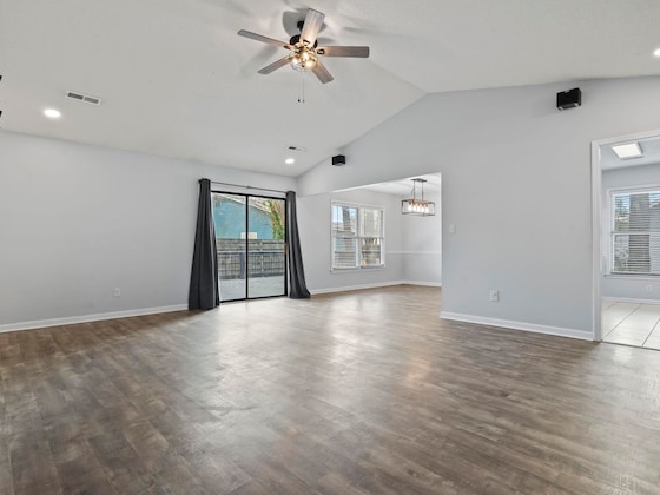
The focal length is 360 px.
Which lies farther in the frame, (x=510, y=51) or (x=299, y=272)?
(x=299, y=272)

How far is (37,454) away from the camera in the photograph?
1962 millimetres

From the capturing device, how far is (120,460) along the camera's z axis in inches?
74.3

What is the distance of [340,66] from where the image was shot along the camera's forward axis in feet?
14.5

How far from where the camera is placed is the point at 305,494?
1.60 metres

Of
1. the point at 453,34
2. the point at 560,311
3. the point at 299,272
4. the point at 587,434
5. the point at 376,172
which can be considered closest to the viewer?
the point at 587,434

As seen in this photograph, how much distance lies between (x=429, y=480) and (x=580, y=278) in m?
3.55

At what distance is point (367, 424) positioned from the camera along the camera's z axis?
7.21 ft

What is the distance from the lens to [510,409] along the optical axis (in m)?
2.37

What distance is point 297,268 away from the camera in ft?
25.8

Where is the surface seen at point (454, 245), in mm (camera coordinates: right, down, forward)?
(1854, -27, 5256)

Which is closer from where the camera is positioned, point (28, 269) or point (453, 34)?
point (453, 34)

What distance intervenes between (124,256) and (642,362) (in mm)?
6757

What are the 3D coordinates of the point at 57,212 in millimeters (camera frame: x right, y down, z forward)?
(-3910, -500, 5187)

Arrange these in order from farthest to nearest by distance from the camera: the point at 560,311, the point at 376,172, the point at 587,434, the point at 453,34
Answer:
the point at 376,172 → the point at 560,311 → the point at 453,34 → the point at 587,434

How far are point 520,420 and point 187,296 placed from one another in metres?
5.65

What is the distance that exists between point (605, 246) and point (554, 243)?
13.6 ft

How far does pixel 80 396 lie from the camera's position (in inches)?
107

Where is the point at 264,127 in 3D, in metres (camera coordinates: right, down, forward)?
(-1.04, -1.91, 5.70)

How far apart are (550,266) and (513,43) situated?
259 cm

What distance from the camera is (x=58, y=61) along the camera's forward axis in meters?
3.68

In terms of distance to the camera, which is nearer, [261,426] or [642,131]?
[261,426]

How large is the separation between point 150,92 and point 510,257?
16.5ft
